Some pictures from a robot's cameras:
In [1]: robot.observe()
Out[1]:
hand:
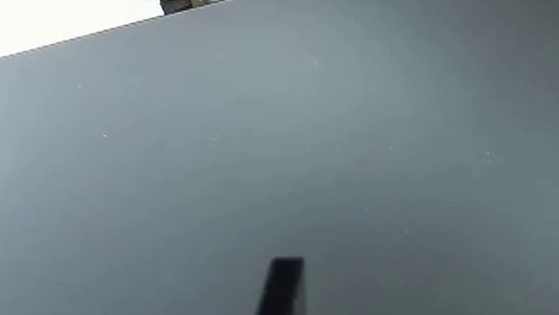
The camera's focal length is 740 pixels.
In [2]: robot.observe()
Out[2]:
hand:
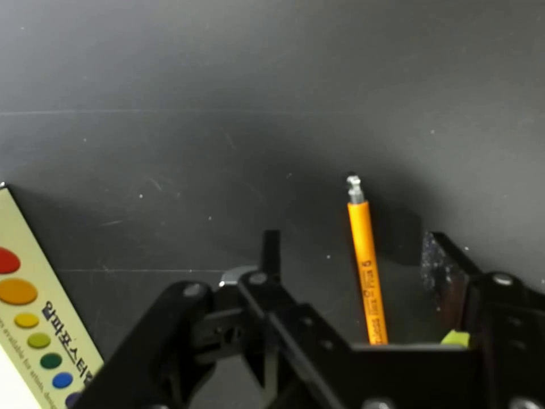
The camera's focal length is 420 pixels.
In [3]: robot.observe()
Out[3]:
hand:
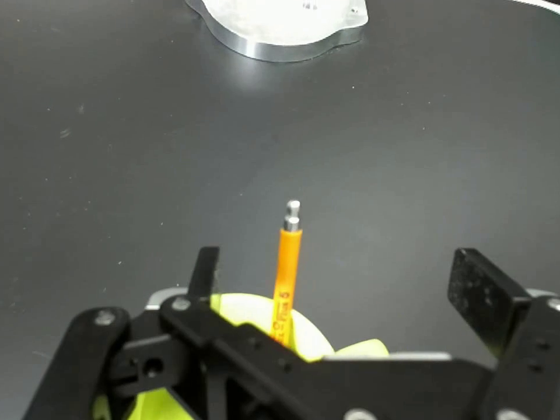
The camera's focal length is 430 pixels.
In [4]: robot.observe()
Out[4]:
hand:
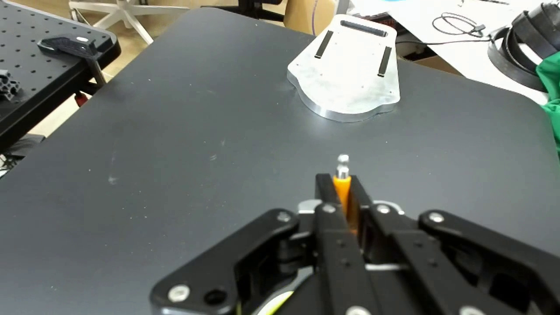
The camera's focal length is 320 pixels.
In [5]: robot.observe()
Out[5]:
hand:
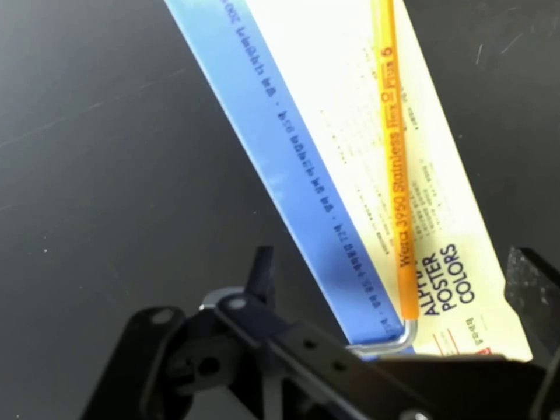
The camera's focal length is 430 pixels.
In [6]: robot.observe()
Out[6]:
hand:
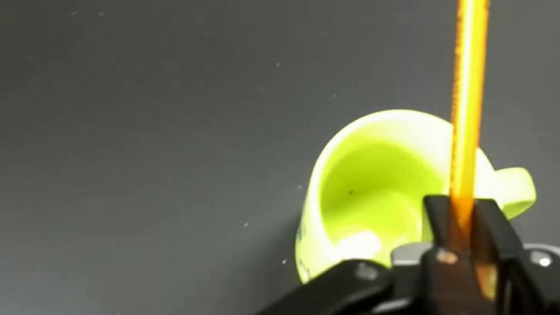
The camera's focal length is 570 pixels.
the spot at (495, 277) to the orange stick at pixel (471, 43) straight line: 2.5 inches
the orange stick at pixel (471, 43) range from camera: 5.9 inches
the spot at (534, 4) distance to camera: 16.0 inches
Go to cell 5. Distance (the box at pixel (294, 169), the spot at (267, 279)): 2.1 inches
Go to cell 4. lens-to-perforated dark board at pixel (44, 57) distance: 19.8 inches
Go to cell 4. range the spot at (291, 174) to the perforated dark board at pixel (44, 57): 16.9 inches
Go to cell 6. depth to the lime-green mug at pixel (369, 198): 13.0 inches
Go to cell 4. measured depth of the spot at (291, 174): 16.9 inches
